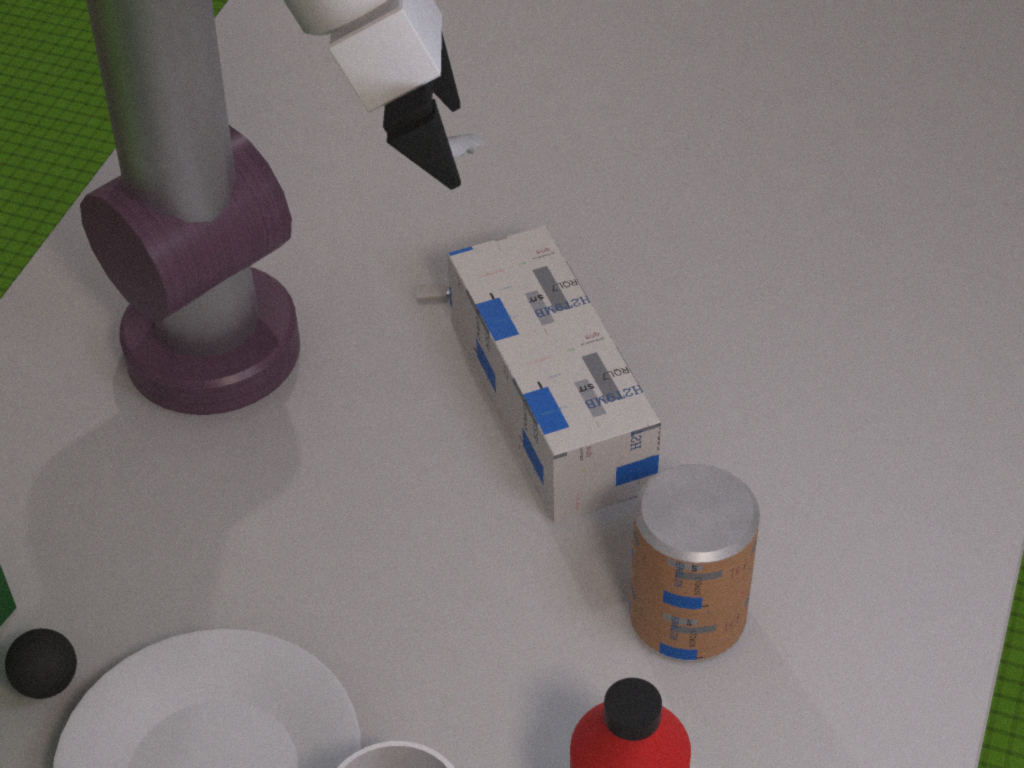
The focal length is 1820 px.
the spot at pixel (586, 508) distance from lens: 1.2 metres
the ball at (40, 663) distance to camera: 1.1 metres
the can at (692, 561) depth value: 1.1 metres
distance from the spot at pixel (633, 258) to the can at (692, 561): 0.4 metres
